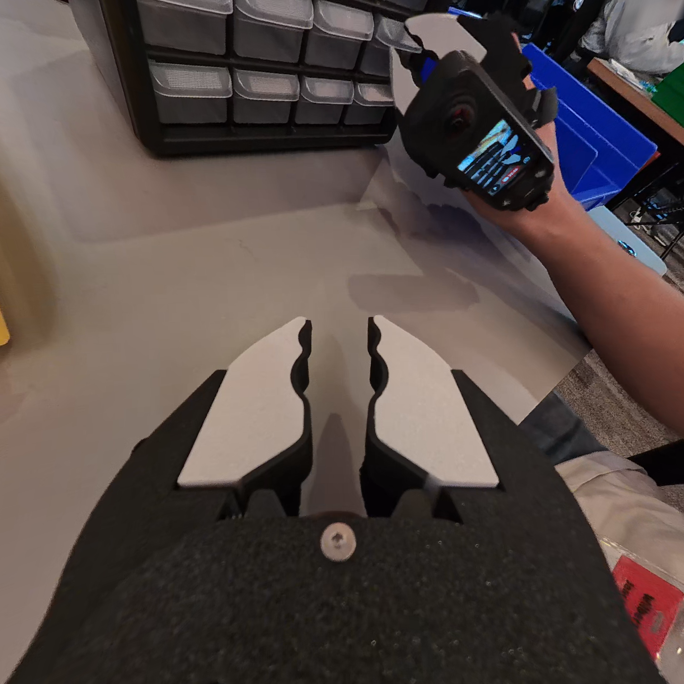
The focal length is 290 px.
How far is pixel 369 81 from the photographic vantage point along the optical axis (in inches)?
11.02

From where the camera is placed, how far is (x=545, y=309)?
30.6 cm

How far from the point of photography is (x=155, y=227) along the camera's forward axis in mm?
201

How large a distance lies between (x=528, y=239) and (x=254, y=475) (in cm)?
29.9

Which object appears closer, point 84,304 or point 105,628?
point 105,628

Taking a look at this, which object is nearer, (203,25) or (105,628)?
(105,628)

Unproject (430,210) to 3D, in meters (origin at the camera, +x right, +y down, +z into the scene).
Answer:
(0.100, -0.148, 0.324)

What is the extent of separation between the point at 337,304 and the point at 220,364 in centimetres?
9.4

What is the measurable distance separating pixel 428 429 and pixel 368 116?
1.187ft

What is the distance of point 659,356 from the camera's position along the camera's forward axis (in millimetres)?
249

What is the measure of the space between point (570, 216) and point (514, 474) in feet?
0.90

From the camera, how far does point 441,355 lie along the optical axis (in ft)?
0.76

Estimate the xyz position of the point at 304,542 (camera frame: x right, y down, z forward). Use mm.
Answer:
(-6, 34, 49)

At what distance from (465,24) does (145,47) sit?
21.8 cm

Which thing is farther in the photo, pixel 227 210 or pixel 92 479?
pixel 227 210

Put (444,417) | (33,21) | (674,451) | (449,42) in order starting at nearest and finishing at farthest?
(444,417)
(449,42)
(33,21)
(674,451)

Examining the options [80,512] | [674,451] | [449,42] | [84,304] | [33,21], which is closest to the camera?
[80,512]

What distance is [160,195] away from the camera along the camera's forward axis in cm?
21.5

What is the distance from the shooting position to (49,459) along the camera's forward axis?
130 millimetres

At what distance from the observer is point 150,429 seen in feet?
0.48

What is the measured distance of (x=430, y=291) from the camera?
0.26 metres

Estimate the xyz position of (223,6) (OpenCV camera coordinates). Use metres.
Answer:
(-0.072, -0.204, 0.175)

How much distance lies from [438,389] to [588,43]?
2176 millimetres
